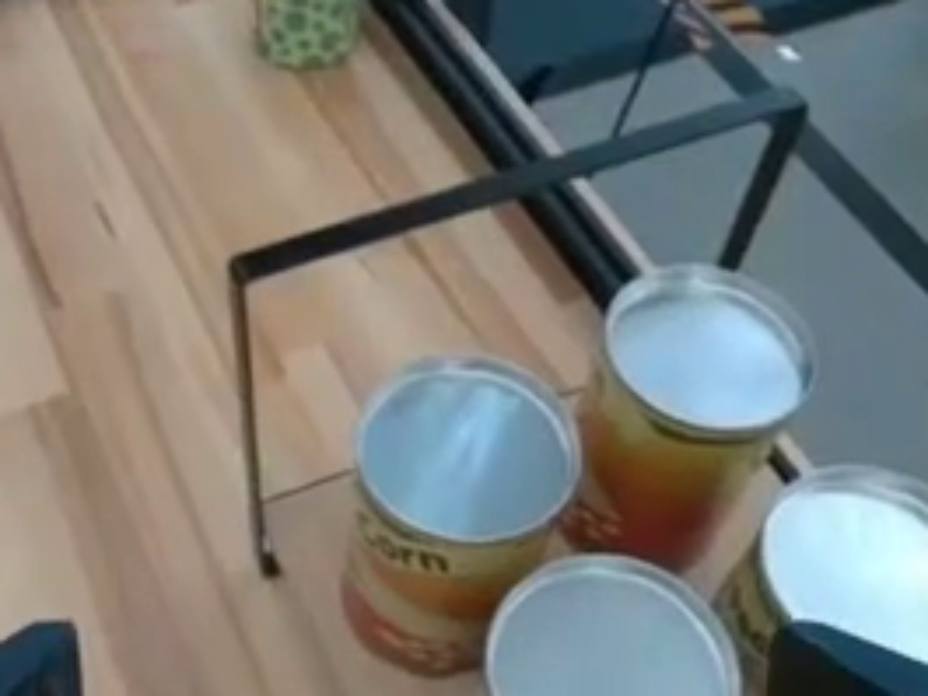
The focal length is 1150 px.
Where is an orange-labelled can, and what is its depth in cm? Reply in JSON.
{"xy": [471, 459], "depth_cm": 34.3}
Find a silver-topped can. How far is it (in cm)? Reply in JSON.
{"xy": [870, 564], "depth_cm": 32.7}
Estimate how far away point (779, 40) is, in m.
1.992
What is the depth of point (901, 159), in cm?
184.2
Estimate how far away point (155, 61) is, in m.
0.658
